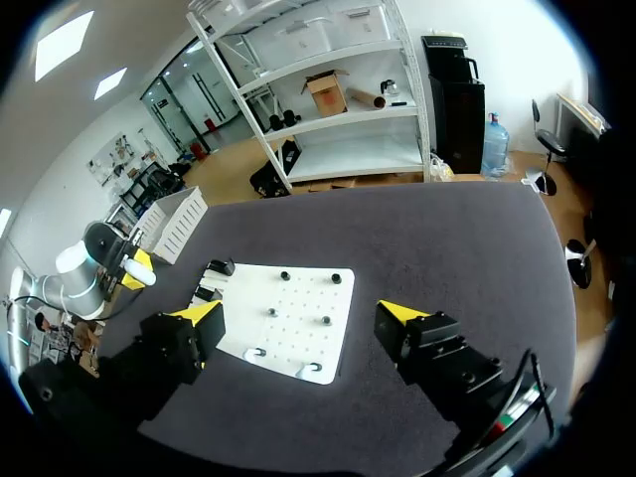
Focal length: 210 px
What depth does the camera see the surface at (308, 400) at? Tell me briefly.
I'd say 19.3 cm.
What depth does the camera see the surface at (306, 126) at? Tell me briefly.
I'd say 126.5 cm.
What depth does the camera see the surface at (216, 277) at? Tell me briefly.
I'd say 37.6 cm.
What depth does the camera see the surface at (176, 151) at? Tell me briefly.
I'd say 397.8 cm.
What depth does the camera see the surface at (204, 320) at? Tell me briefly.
I'd say 8.0 cm.
